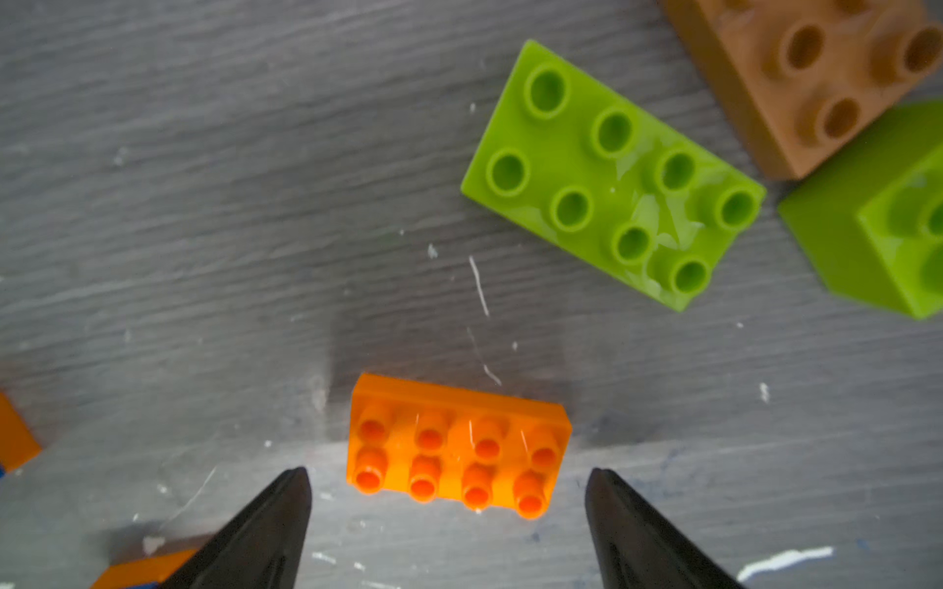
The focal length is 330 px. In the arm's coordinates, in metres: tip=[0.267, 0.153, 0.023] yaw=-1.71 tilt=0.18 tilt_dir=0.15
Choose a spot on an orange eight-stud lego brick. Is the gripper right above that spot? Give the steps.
Orange eight-stud lego brick: pixel (447, 442)
Going straight down, the gripper lands at: (462, 484)
Offset right in the picture ≈ -0.004 m
Offset up in the picture ≈ 0.013 m
Picture right, in the arm's axes = (cos(yaw), sin(yaw)) = (cos(-1.71), sin(-1.71)) = (-0.139, -0.990)
Picture up, in the arm's axes = (-sin(yaw), cos(yaw)) = (0.990, -0.139)
Move = offset right × picture right + offset up × picture up = -0.004 × (-0.139, -0.990) + 0.013 × (0.990, -0.139) = (0.013, 0.002) m
New position = tip + move = (0.267, 0.153) + (0.013, 0.002) = (0.280, 0.155) m
Length of the move = √(0.013² + 0.002²) = 0.013 m
Lined up (within 0.02 m)? 0.013 < 0.02, so yes
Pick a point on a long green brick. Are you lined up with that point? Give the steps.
Long green brick: pixel (581, 166)
Going straight down, the gripper lands at: (462, 484)
Offset right in the picture ≈ 0.026 m
Offset up in the picture ≈ 0.080 m
Picture right, in the arm's axes = (cos(yaw), sin(yaw)) = (cos(-1.71), sin(-1.71)) = (-0.139, -0.990)
Picture up, in the arm's axes = (-sin(yaw), cos(yaw)) = (0.990, -0.139)
Move = offset right × picture right + offset up × picture up = 0.026 × (-0.139, -0.990) + 0.080 × (0.990, -0.139) = (0.076, -0.037) m
New position = tip + move = (0.267, 0.153) + (0.076, -0.037) = (0.343, 0.116) m
Length of the move = √(0.076² + (-0.037)²) = 0.085 m
Lined up (within 0.02 m)? 0.085 ≥ 0.02, so no
